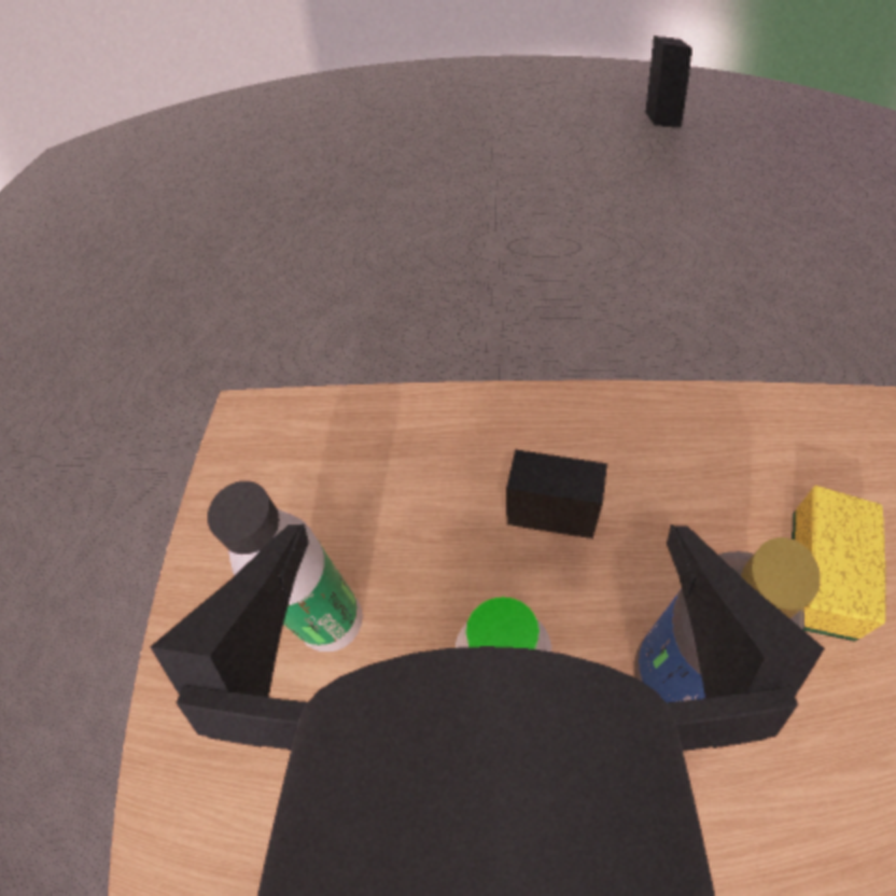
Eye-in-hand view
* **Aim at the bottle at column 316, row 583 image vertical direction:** down
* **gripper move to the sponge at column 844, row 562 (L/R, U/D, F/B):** right by 22.7 cm, down by 10.8 cm, forward by 9.4 cm
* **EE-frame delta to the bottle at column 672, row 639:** right by 8.5 cm, down by 9.0 cm, forward by 3.2 cm
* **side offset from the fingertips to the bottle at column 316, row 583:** left by 8.4 cm
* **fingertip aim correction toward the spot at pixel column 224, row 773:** left by 15.9 cm, down by 20.4 cm
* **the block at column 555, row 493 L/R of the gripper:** right
